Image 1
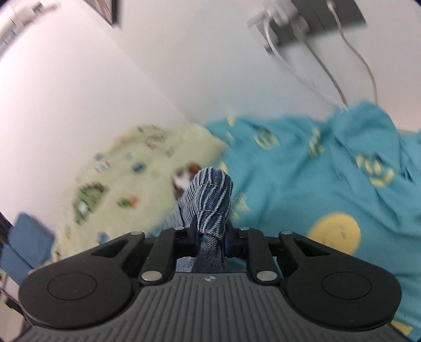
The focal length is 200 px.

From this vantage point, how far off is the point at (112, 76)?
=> approximately 98.8 cm
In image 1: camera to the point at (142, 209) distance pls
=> approximately 51.8 cm
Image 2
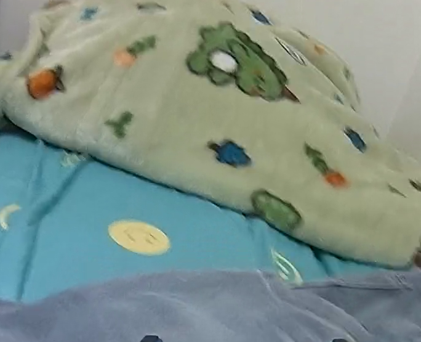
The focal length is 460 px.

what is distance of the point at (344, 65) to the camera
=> approximately 115.7 cm
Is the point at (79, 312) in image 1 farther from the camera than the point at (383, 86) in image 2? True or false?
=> false
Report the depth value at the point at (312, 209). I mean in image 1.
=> approximately 22.8 cm
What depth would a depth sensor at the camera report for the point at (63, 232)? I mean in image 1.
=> approximately 62.0 cm
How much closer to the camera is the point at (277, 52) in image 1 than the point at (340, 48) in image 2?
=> 90.6 cm
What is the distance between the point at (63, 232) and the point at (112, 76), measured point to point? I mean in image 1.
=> approximately 91.2 cm
